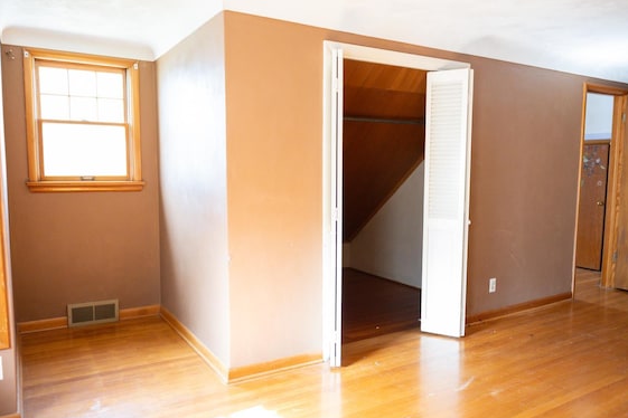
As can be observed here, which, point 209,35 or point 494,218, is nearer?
point 209,35

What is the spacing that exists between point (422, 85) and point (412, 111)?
362mm

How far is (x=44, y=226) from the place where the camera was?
12.3 ft

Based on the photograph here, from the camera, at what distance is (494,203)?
4.12 metres

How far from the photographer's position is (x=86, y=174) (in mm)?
3913

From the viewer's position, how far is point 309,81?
305 centimetres

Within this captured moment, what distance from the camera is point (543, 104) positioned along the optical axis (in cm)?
439

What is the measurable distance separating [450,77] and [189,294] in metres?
2.55

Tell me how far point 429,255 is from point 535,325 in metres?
1.17

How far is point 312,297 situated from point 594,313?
290 centimetres

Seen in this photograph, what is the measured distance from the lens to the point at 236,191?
285 centimetres

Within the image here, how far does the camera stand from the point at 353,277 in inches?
228

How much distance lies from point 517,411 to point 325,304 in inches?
50.3

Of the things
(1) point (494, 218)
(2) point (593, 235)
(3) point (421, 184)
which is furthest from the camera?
(2) point (593, 235)

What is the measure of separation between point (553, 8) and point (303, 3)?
5.43 ft

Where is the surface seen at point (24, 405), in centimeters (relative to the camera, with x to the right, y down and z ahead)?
(-162, 110, 258)

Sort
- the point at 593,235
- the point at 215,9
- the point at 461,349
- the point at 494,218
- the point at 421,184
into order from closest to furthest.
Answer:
1. the point at 215,9
2. the point at 461,349
3. the point at 494,218
4. the point at 421,184
5. the point at 593,235

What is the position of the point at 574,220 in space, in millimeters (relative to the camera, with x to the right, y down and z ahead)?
(2609, 119, 4790)

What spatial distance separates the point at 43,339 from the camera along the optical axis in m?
3.58

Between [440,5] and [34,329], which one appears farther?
[34,329]

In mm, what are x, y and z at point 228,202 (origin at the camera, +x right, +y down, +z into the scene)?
(-513, -37, 2836)

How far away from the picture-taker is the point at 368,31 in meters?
3.25

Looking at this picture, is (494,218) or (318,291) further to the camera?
(494,218)
